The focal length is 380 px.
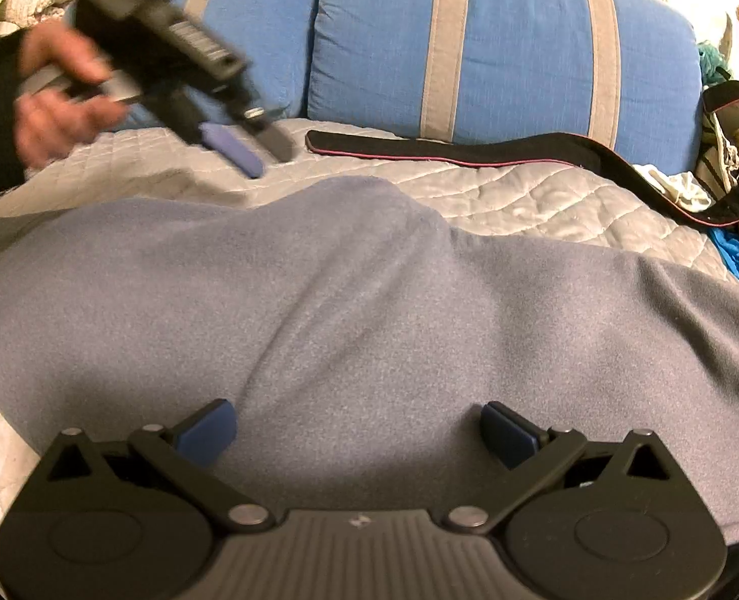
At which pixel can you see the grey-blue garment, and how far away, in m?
(360, 298), 0.157 m

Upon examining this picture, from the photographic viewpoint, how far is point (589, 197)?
33.9cm

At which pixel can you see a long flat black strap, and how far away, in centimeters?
[461,150], 41.6 centimeters

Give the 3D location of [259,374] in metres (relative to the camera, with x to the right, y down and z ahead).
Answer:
(-0.040, 0.027, 0.131)

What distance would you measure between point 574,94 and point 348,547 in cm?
52.5

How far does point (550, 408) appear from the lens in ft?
0.445

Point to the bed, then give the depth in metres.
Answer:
[536, 203], 0.336 metres

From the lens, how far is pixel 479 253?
18.7 cm

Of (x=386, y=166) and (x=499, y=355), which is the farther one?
(x=386, y=166)

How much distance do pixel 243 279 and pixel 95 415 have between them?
8.8 cm

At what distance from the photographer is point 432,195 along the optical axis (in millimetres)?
346

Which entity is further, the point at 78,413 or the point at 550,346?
the point at 550,346

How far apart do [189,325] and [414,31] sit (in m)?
0.462

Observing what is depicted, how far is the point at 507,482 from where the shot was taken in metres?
0.065

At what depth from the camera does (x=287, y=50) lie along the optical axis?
0.450 m

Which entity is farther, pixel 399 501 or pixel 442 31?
pixel 442 31

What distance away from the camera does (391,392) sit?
0.430ft

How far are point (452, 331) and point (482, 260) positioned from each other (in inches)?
1.84

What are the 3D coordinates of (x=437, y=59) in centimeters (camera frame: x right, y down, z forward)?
(9.0, -31.0, 40.7)

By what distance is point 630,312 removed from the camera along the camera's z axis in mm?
175
